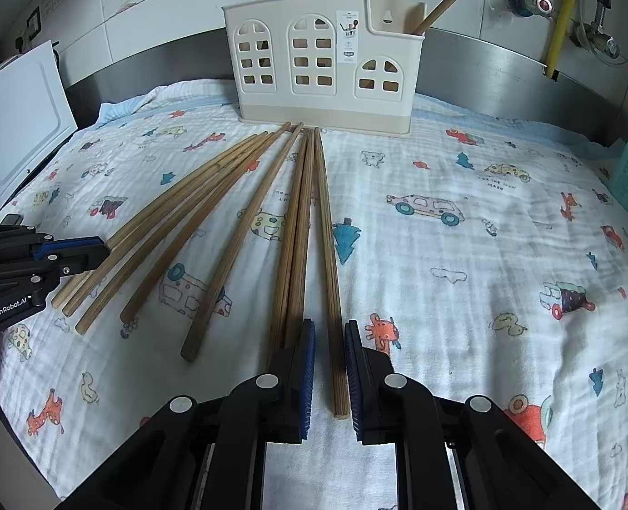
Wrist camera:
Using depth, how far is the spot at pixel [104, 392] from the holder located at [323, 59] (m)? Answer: 0.296 meters
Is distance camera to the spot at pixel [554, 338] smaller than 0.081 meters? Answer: no
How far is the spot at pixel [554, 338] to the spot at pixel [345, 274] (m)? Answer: 0.131 meters
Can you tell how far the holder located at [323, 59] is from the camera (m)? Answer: 0.208 meters
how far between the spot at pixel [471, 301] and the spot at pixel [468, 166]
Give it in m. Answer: 0.145 meters
